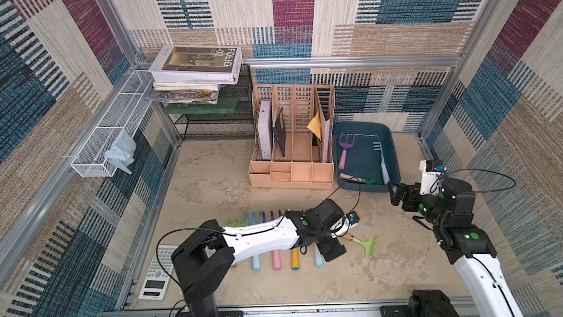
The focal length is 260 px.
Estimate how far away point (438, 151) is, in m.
1.174
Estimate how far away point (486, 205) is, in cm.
89.0
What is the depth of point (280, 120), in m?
1.117
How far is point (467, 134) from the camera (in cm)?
97.3
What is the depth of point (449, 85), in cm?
103.6
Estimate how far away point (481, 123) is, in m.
0.899
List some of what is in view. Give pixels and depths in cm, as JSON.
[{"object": "dark thin book", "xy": [279, 125], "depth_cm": 112.7}, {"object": "white book in organizer", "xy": [264, 123], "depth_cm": 98.8}, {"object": "pink plastic desk organizer", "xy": [304, 168], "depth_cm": 102.5}]
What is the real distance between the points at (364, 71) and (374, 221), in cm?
58.4
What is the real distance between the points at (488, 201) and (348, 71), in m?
0.679
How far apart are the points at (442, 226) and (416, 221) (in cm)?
10.0
